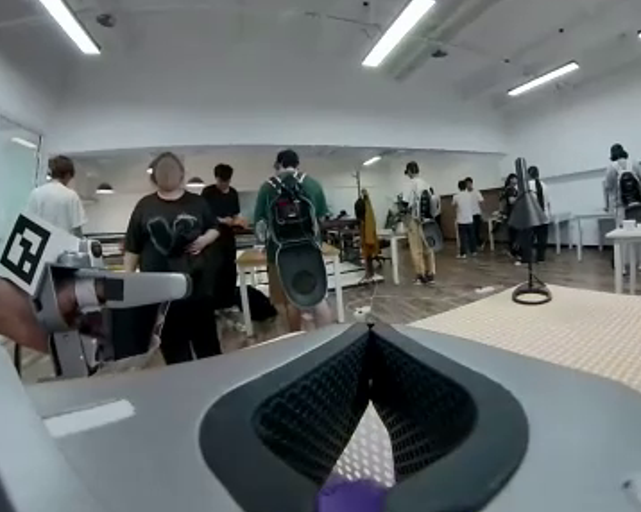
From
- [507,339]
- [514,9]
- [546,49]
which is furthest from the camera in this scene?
[546,49]

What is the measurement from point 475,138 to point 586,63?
97.70 inches

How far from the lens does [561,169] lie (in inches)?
140.00

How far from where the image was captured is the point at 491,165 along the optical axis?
515.7 centimetres

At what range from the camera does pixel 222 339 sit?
263.1cm

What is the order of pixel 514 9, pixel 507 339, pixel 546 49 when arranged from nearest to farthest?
pixel 507 339 → pixel 514 9 → pixel 546 49

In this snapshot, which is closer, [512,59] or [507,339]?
[507,339]

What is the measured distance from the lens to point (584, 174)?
10.422 ft

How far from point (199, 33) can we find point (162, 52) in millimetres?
678

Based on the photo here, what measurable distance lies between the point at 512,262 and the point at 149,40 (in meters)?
6.641

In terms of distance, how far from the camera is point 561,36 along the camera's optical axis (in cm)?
201.2

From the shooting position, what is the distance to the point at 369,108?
3816 mm

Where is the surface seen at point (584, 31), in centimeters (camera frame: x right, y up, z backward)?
(355.9, 288.0, -174.1)

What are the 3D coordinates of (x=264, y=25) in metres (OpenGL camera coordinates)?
(-0.887, 2.918, -2.758)

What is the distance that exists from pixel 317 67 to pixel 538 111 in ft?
14.038

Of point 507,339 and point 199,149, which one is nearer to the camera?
point 507,339

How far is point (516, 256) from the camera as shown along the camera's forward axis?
3.989m

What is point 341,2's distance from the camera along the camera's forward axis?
90.49 inches

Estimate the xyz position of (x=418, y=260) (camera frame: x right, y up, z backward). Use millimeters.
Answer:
(1416, -104, -3858)

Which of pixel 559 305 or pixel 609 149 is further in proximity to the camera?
pixel 609 149

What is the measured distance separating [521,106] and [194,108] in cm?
595.7

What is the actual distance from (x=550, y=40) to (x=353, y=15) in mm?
2952

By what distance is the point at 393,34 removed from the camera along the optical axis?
6.262 ft
